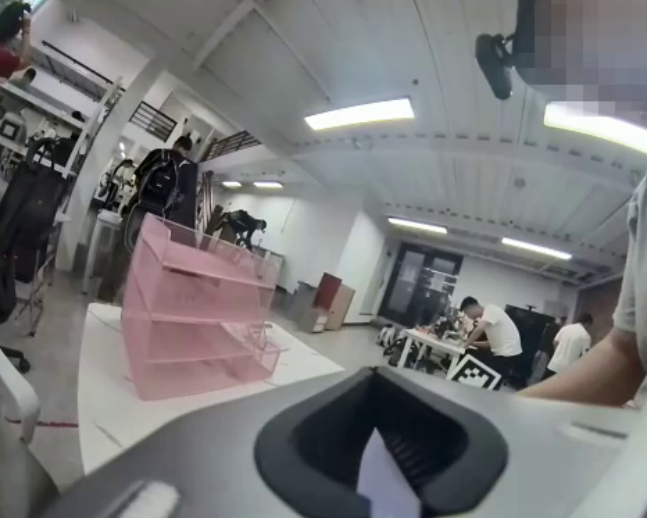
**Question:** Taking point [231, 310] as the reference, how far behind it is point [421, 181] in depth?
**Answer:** 256 cm

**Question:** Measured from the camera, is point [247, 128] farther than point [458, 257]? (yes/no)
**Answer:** no

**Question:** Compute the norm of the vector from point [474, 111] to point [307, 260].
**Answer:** 364 cm

